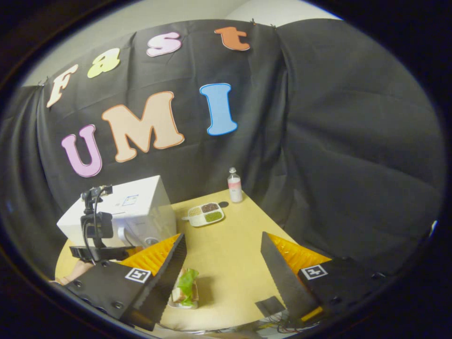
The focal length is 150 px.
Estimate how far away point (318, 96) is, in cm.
51.9
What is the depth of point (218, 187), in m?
0.779
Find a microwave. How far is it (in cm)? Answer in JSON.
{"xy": [137, 204], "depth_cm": 36.2}
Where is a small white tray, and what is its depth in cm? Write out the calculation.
Pixel: (197, 219)
Edge pixels: (185, 220), (222, 209)
Size in the image = sqrt((222 - 185)^2 + (220 - 209)^2) = 39 px
True size: about 16.7 cm
Distance = focal length * true size / size in the image = 150 * 16.7 / 39 = 64.2 cm
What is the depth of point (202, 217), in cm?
59.8
